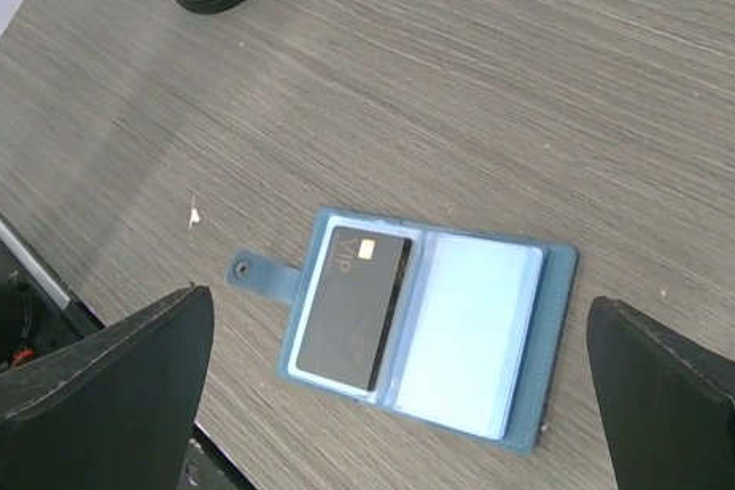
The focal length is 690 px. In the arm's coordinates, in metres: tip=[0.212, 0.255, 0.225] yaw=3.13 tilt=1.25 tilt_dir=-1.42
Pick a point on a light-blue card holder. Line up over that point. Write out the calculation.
Light-blue card holder: at (484, 293)
Where the gripper would land: (588, 397)
Error right in the picture ≈ -0.045 m
Error up in the picture ≈ 0.051 m
Picture right, in the arm's axes = (cos(yaw), sin(yaw)) = (cos(3.13), sin(3.13)) = (-1.000, 0.012)
Picture up, in the arm's axes = (-sin(yaw), cos(yaw)) = (-0.012, -1.000)
Move = error right × picture right + error up × picture up = -0.045 × (-1.000, 0.012) + 0.051 × (-0.012, -1.000) = (0.044, -0.052) m
Target = tip + move = (0.212, 0.255) + (0.044, -0.052) = (0.256, 0.203) m
Length of the move = √(0.044² + (-0.052)²) = 0.068 m
Lined up before the move (within 0.02 m)? 0.068 ≥ 0.02, so no
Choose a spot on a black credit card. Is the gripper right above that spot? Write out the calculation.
Black credit card: at (353, 303)
Where the gripper would land: (588, 397)
Error right in the picture ≈ -0.123 m
Error up in the picture ≈ 0.055 m
Picture right, in the arm's axes = (cos(yaw), sin(yaw)) = (cos(3.13), sin(3.13)) = (-1.000, 0.012)
Picture up, in the arm's axes = (-sin(yaw), cos(yaw)) = (-0.012, -1.000)
Move = error right × picture right + error up × picture up = -0.123 × (-1.000, 0.012) + 0.055 × (-0.012, -1.000) = (0.122, -0.056) m
Target = tip + move = (0.212, 0.255) + (0.122, -0.056) = (0.334, 0.199) m
Length of the move = √(0.122² + (-0.056)²) = 0.134 m
Lined up (within 0.02 m)? 0.134 ≥ 0.02, so no
